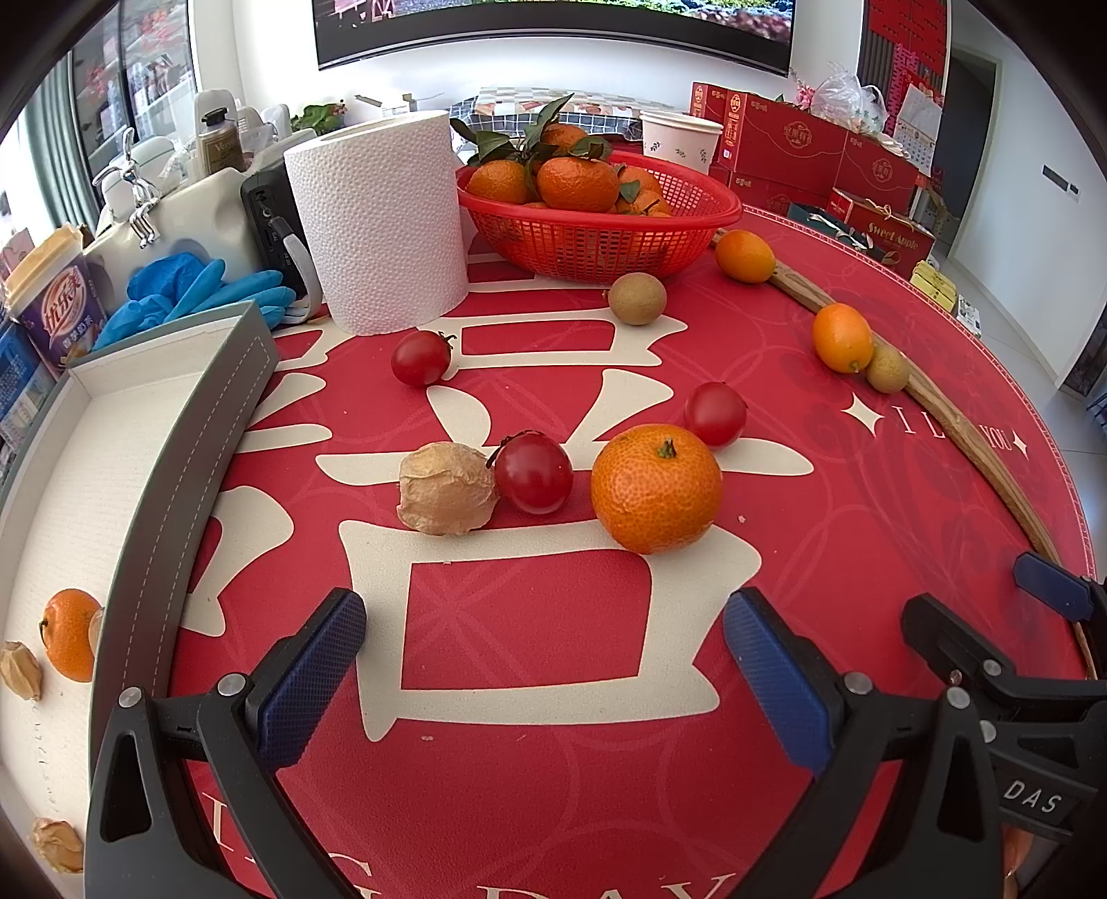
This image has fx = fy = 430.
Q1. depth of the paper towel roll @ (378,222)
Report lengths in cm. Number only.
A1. 14.3

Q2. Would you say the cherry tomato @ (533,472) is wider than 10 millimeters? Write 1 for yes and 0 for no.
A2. 1

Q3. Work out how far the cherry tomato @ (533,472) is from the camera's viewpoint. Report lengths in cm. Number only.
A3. 11.6

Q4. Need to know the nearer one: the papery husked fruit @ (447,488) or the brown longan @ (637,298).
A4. papery husked fruit

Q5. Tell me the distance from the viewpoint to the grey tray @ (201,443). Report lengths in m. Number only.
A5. 0.117

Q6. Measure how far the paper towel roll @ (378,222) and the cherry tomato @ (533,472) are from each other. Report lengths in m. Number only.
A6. 0.124

